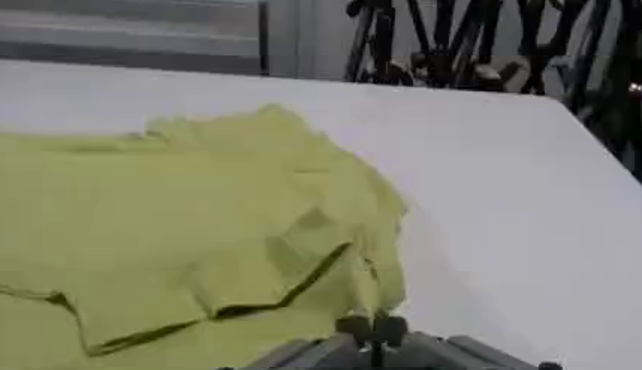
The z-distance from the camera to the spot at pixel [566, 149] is 20 inches.
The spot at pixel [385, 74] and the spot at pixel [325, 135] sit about 27 inches from each other.
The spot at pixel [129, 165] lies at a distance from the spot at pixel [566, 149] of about 17 inches.
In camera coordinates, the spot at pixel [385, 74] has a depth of 45 inches.
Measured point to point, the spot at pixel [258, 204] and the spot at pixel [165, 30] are 36 inches apart.
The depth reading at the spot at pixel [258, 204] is 15 inches.
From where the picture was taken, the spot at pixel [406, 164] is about 19 inches away.
